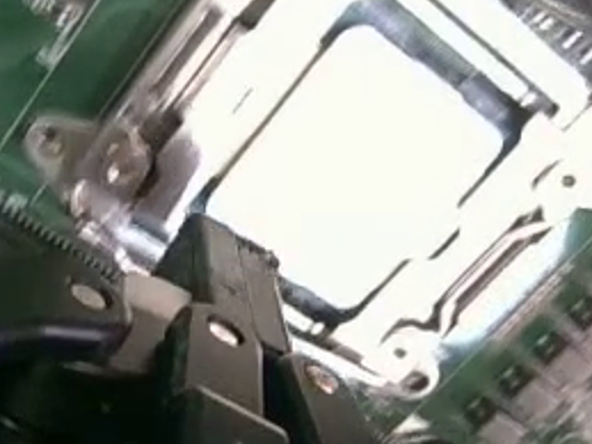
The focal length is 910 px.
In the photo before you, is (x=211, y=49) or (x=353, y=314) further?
(x=353, y=314)

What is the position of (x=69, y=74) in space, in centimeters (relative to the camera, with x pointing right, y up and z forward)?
(-4.1, 2.6, 16.1)

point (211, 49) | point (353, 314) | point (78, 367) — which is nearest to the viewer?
point (78, 367)

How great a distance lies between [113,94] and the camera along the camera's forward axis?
165 millimetres

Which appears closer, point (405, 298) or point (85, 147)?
point (85, 147)

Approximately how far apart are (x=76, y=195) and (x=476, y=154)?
7.4 cm

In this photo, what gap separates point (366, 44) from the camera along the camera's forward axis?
0.533ft

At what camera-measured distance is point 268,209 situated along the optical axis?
6.75 inches

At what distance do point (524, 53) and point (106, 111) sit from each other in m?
0.076

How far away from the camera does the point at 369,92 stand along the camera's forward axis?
166mm

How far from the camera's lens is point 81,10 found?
6.19 inches

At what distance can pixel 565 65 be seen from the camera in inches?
7.02

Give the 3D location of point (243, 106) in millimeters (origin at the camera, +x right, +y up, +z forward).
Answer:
(-10, 20, 163)

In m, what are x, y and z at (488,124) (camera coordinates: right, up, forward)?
(0.034, 0.017, 0.174)

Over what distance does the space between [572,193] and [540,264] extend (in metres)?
0.017

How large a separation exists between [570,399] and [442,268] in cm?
5.3

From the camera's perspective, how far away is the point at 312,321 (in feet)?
0.614

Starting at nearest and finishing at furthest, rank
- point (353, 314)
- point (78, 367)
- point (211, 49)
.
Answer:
1. point (78, 367)
2. point (211, 49)
3. point (353, 314)

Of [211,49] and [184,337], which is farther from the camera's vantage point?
[211,49]

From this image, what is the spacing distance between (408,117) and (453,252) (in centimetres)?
3.1

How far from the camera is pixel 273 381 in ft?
0.416

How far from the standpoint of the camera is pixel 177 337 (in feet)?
0.390

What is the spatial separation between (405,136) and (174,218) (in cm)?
4.4
